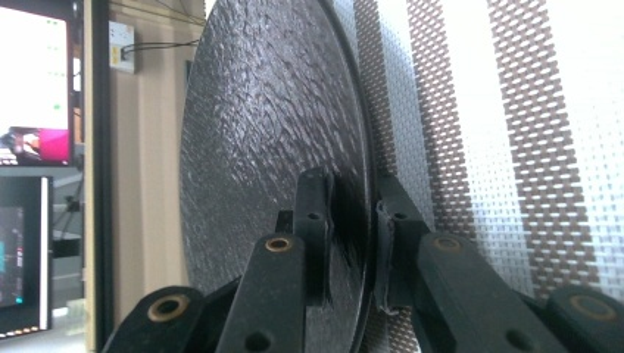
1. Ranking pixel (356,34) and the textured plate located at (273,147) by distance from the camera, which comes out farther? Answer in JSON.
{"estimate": "textured plate located at (273,147)"}
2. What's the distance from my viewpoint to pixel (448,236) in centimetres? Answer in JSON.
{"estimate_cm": 7.1}
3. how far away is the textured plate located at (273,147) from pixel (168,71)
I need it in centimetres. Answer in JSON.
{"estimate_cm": 127.5}
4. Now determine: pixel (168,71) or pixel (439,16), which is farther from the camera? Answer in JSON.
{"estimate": "pixel (168,71)"}
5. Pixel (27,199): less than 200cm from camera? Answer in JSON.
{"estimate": true}
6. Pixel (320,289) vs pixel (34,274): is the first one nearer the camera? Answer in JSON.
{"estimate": true}
